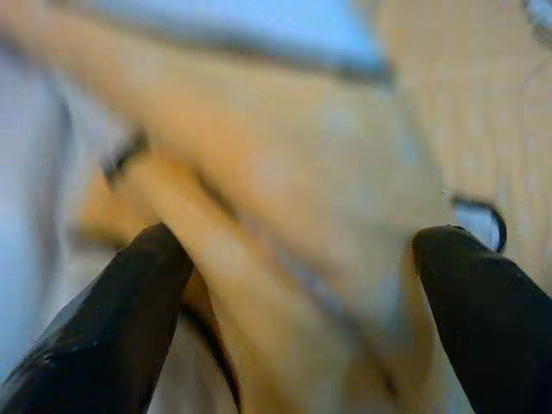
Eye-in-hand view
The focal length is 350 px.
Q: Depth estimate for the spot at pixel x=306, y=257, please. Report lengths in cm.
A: I'd estimate 8.9 cm.
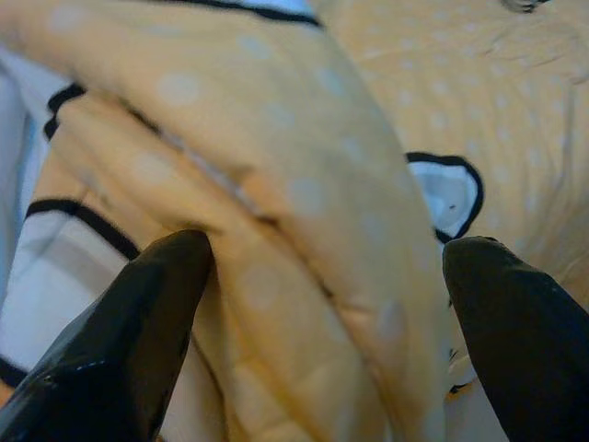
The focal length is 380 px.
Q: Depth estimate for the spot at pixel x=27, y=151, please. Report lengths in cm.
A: I'd estimate 14.3 cm.
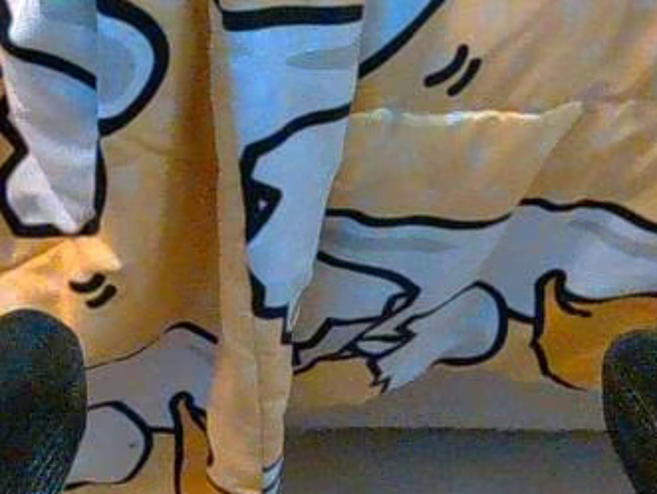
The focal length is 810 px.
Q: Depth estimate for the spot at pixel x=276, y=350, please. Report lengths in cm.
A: I'd estimate 34.5 cm.
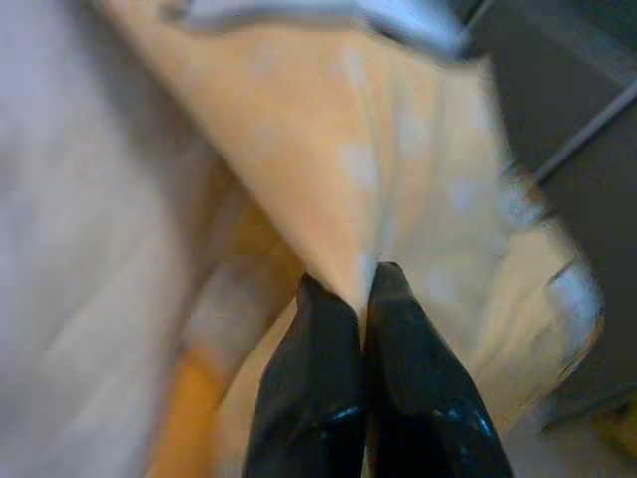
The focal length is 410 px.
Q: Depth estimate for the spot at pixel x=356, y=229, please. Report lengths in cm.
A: I'd estimate 8.3 cm.
